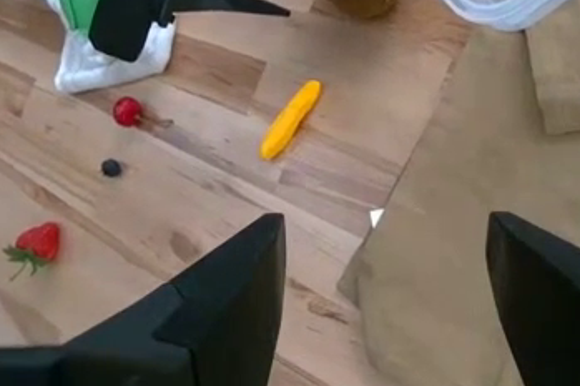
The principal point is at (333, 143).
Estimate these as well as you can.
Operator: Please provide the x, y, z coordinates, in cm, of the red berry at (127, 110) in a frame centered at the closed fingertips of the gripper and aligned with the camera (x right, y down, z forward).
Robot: (-18.8, -4.5, 33.6)
